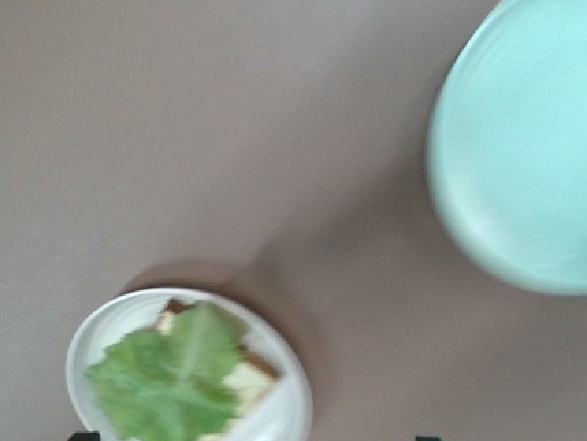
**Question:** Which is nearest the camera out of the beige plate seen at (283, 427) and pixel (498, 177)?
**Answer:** Pixel (498, 177).

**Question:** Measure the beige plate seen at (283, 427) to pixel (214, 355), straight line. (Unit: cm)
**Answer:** Around 9.0cm.

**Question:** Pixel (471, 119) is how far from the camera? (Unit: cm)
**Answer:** Around 33.2cm.

